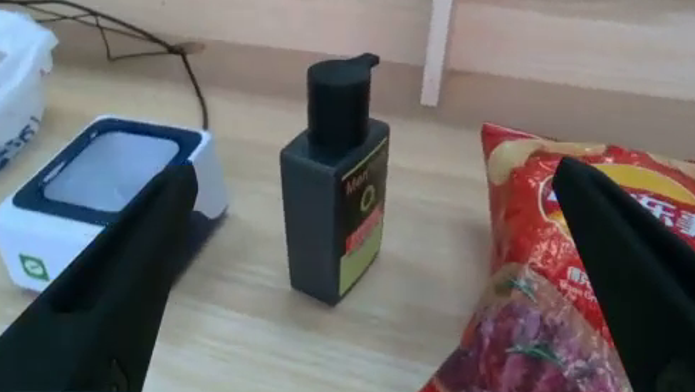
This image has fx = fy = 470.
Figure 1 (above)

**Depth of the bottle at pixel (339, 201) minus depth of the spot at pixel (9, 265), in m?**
-0.041m.

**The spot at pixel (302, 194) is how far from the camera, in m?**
0.243m.

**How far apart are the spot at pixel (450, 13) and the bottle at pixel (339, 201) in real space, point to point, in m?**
0.290m.

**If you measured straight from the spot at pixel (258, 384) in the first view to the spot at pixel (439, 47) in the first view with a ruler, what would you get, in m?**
0.350m.

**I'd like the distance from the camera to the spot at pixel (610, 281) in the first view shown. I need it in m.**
0.099m.

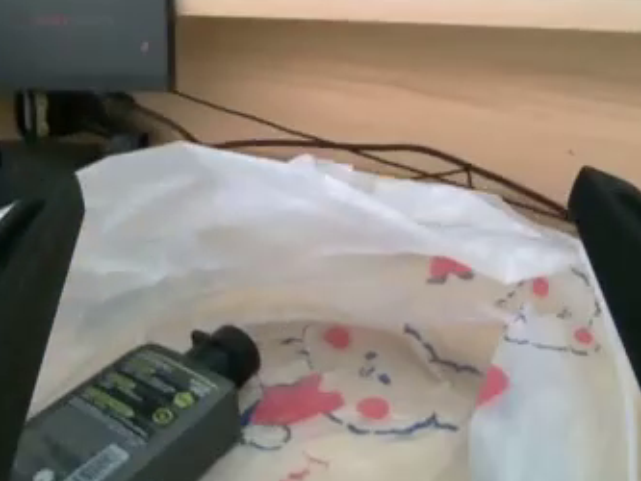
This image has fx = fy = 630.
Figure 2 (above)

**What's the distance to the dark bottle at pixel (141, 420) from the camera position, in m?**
0.272m.

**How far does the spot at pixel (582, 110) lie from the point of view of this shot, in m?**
0.494m.

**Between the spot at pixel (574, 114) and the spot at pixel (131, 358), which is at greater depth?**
The spot at pixel (574, 114).

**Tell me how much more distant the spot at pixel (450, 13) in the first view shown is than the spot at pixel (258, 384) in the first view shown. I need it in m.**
0.193m.

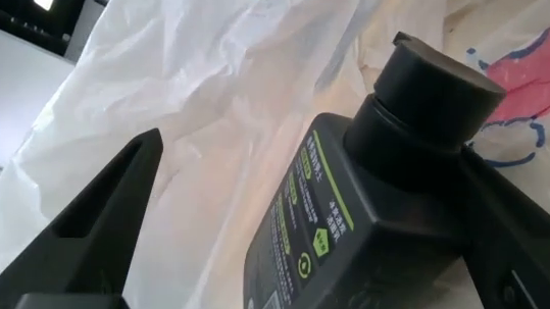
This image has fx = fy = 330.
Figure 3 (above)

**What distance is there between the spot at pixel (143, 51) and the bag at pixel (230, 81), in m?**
0.037m.

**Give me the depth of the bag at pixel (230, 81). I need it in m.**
0.144m.

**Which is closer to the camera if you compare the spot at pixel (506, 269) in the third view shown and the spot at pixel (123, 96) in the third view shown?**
The spot at pixel (506, 269) in the third view shown.

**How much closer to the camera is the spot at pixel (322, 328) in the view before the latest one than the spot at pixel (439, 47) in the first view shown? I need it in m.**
0.083m.

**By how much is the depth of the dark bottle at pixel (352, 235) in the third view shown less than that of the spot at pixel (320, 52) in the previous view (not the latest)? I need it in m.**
0.474m.

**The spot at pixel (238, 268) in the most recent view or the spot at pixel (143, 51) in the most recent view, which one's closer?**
The spot at pixel (143, 51) in the most recent view.

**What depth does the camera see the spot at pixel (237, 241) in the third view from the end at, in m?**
0.335m.

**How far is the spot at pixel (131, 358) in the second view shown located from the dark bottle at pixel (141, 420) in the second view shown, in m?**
0.044m.

